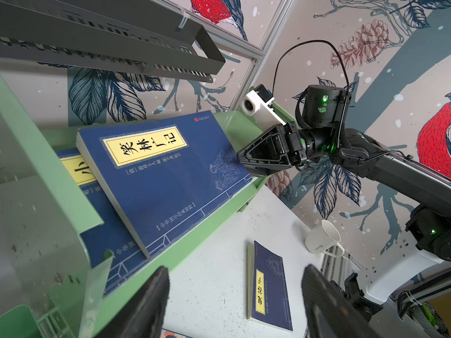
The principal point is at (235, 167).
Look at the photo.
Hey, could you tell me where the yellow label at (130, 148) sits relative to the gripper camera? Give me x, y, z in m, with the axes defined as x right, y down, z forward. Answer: (-0.119, -0.017, 0.215)
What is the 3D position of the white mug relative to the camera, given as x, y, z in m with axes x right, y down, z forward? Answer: (0.311, 0.239, 0.669)
